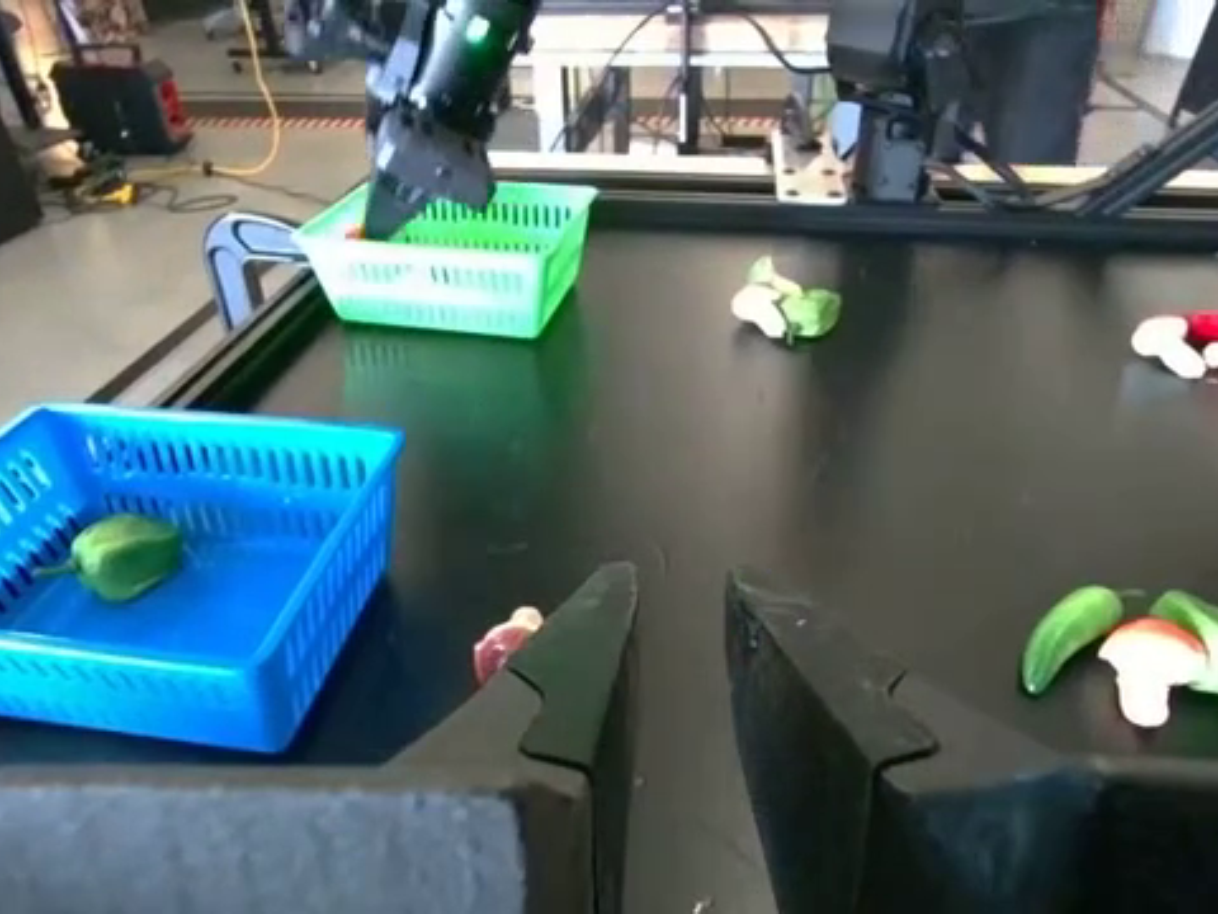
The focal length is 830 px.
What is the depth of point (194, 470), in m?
0.32
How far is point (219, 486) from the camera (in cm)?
32.1
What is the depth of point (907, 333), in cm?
47.1
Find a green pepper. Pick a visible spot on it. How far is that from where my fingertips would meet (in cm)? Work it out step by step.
Where the fingertips would meet: at (690, 607), depth ≈ 11.0 cm
Green pepper: at (128, 547), depth ≈ 29.7 cm
Forward = object depth - fingertip depth = 29.7 - 11.0 = 18.7 cm
Right of the fingertips ≈ -18.7 cm
Down from the fingertips ≈ 1.1 cm
Total distance = √(forward² + right² + down²) = √(18.7² + (-18.7)² + 1.1²) = 26.5 cm
